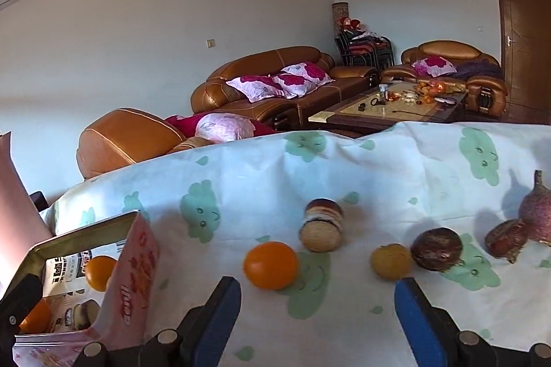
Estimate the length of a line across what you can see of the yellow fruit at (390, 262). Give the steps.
Real size: about 2.9 cm
Edge pixels: (370, 267), (411, 258)
Apparent size = sqrt((411 - 370)^2 + (267 - 258)^2) = 42 px
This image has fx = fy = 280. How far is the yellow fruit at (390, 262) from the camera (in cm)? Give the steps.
Depth = focal length * real size / apparent size = 280 * 2.9 / 42 = 19.3 cm
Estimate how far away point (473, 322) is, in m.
0.147
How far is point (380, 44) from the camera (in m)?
3.372
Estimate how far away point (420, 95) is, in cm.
177.6
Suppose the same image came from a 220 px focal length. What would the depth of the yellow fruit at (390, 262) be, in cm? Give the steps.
Depth = focal length * real size / apparent size = 220 * 2.9 / 42 = 15.2 cm
